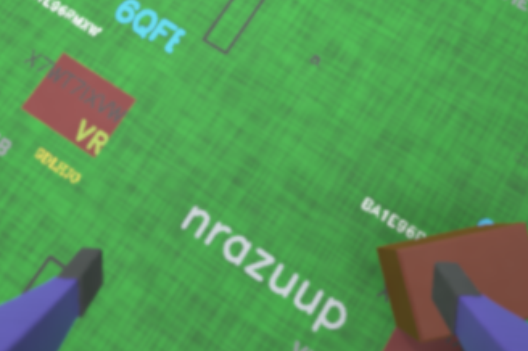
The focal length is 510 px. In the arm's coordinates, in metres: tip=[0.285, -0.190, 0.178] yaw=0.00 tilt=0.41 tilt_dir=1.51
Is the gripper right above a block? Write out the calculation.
Block: pixel (485, 261)
Where the gripper would land: (259, 252)
Error right in the image ≈ 0.093 m
Error up in the image ≈ 0.001 m
Image right, in the arm's axes = (cos(yaw), sin(yaw)) = (cos(0.00), sin(0.00)) = (1.000, 0.000)
Image up, in the arm's axes = (-sin(yaw), cos(yaw)) = (0.000, 1.000)
Move = error right * image right + error up * image up = 0.093 * (1.000, 0.000) + 0.001 * (0.000, 1.000) = (0.093, 0.001) m
New position = tip + move = (0.285, -0.190) + (0.093, 0.001) = (0.378, -0.189) m
Length of the move = sqrt(0.093^2 + 0.001^2) = 0.093 m
Lined up (within 0.02 m)? 0.093 >= 0.02, so no
